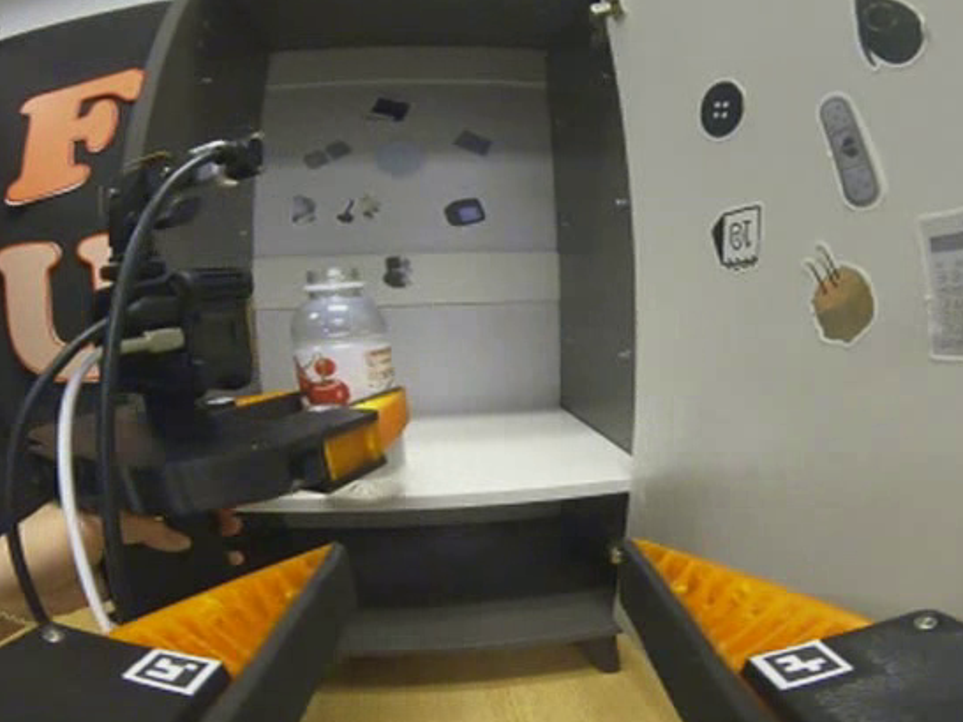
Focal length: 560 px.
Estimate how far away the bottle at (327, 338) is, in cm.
37.7
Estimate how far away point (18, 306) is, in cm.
75.6
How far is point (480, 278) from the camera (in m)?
0.71
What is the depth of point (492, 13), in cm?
56.1
